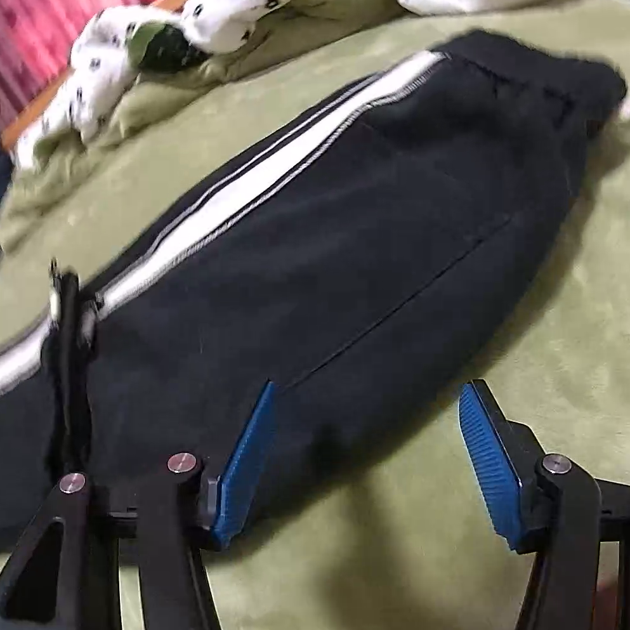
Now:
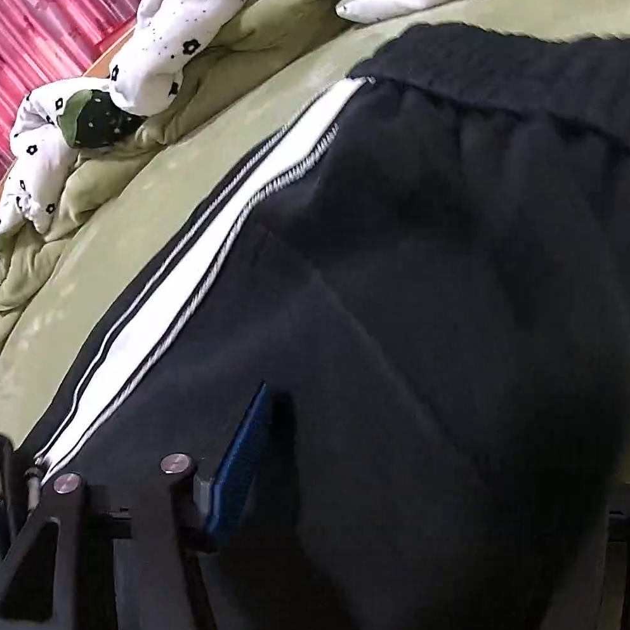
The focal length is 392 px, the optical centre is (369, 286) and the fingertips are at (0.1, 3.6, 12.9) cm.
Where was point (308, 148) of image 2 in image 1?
[401, 86]
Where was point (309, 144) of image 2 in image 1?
[401, 84]
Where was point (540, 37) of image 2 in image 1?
[552, 52]
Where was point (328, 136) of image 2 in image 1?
[417, 81]
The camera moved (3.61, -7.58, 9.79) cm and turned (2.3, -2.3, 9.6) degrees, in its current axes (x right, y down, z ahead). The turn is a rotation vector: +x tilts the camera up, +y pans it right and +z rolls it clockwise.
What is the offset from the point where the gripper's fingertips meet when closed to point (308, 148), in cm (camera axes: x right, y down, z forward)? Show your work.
Same point in image 1: (401, 86)
Lens distortion: significant, but it mostly cancels in the depth
Without the rotation = (401, 86) rotated by (-2.3, 2.3, -9.6) degrees = (384, 101)
Parallax in x = 384 - 308 = 76 px
Pixels from centre = 384 - 369 = 15 px
Depth = (focal length * move right - pixels from centre * move ahead) / parallax = (392 * 3.61 - 15 * 9.79) / 76 = (1415.12 - 146.85) / 76 = 1268.27 / 76 = 16.7 cm
Right of the camera ~ -2.7 cm
Down from the camera ~ -6.2 cm
From the fingertips = (right, down, depth) - fingertips = (-2.7, -6.2, 16.7) - (0.1, 3.6, 12.9) = (-2.8, -9.8, 3.8) cm
Between the fingers? no
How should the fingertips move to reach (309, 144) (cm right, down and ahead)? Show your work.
Same point in image 1: (401, 84)
Lens distortion: significant, but it mostly cancels in the depth
Without the rotation = (401, 84) rotated by (-2.3, 2.3, -9.6) degrees = (384, 99)
Parallax in x = 384 - 309 = 75 px
Pixels from centre = 384 - 369 = 15 px
Depth = (focal length * move right - pixels from centre * move ahead) / parallax = (392 * 3.61 - 15 * 9.79) / 75 = (1415.12 - 146.85) / 75 = 1268.27 / 75 = 16.9 cm
Right of the camera ~ -2.7 cm
Down from the camera ~ -6.5 cm
From the fingertips = (right, down, depth) - fingertips = (-2.7, -6.5, 16.9) - (0.1, 3.6, 12.9) = (-2.8, -10.1, 4.0) cm
Between the fingers? no
